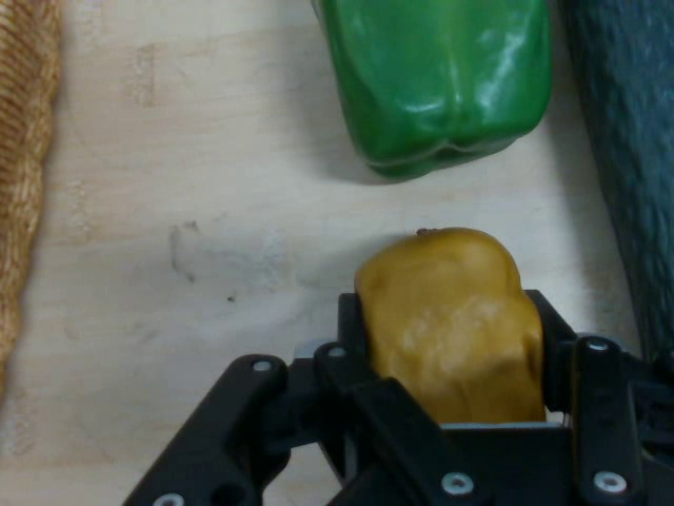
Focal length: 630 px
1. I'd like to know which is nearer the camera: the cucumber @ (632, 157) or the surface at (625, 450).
The surface at (625, 450).
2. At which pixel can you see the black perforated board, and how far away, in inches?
Not in view.
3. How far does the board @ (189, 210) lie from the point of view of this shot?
9.1 inches.
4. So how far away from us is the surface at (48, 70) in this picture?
8.1 inches.
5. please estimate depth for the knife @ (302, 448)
Not visible.
